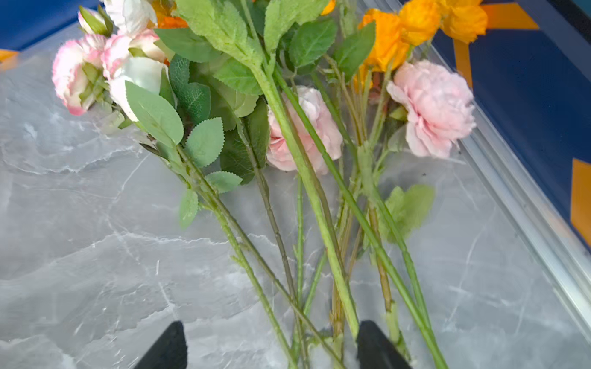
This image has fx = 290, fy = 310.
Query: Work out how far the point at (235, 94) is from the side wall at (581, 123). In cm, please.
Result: about 26.3 cm
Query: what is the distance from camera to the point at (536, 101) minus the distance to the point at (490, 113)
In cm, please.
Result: about -4.8 cm
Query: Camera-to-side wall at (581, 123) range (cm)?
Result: about 22.9 cm
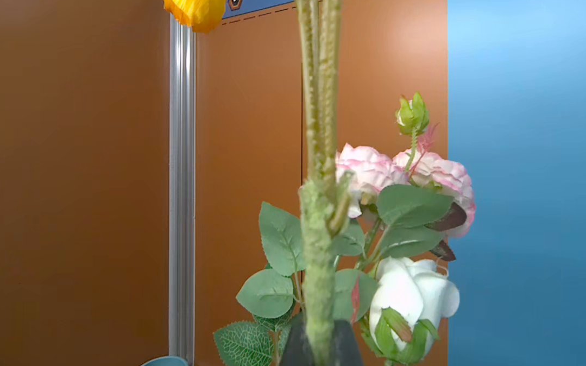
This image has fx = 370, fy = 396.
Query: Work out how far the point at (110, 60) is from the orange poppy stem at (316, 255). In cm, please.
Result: about 81.2 cm
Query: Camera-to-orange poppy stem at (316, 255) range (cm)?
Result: about 8.8 cm
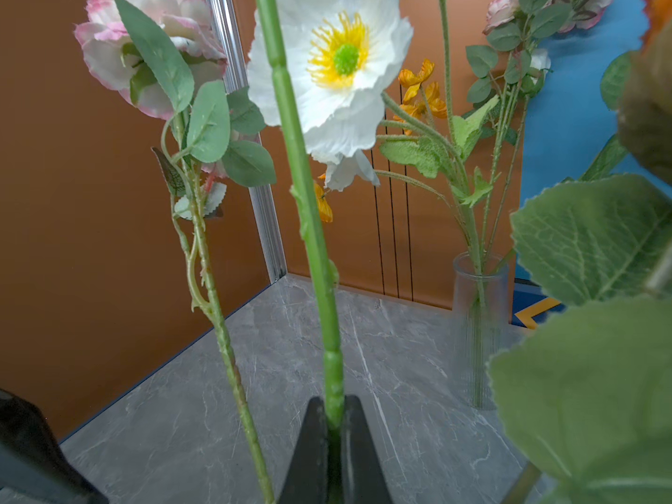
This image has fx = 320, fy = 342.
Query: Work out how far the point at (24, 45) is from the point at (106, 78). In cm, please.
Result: about 48.4 cm
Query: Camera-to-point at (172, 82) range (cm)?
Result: about 15.7 cm
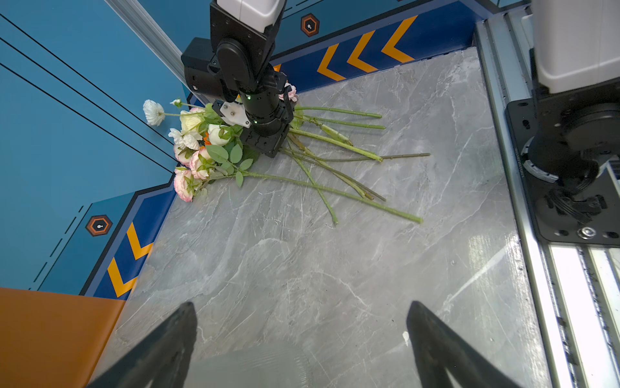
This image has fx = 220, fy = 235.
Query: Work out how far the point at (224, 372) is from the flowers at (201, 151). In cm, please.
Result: about 42.3 cm
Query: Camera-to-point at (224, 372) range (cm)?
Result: about 33.4 cm
